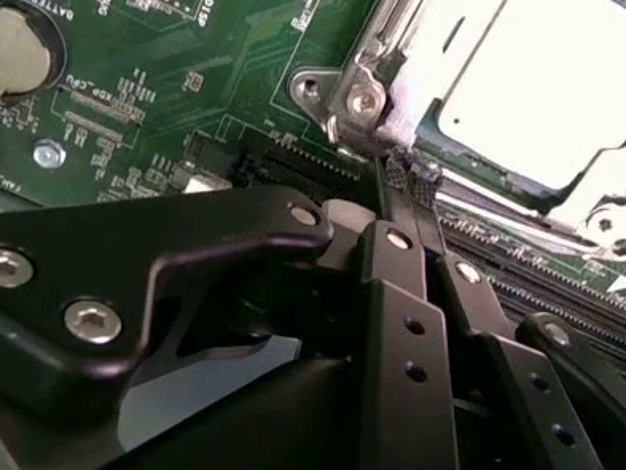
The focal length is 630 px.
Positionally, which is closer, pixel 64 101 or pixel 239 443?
pixel 239 443

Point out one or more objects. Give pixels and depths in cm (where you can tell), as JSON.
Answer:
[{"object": "thin wire locking lever", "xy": [516, 227]}, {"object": "cpu cover", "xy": [596, 191], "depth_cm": 15.2}]

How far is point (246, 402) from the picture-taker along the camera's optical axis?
80 millimetres

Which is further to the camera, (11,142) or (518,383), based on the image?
(11,142)

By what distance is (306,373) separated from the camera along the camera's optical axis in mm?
89

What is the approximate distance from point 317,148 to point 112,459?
0.340 ft

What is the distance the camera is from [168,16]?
14.6 cm

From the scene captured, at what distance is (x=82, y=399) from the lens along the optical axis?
7.1 centimetres

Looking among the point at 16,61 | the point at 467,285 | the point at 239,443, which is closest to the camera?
the point at 239,443

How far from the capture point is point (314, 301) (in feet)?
0.378

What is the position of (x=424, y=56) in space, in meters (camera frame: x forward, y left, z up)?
(0.138, -0.025, 0.040)

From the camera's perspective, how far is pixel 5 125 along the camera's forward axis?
16.2 centimetres

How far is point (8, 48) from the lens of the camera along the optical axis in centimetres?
14.6

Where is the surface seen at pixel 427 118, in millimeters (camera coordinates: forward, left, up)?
(148, -27, 28)

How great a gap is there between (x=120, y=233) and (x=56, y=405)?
27 mm

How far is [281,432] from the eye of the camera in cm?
7.8

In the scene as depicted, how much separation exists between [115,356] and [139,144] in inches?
3.93

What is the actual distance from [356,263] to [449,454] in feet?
0.158
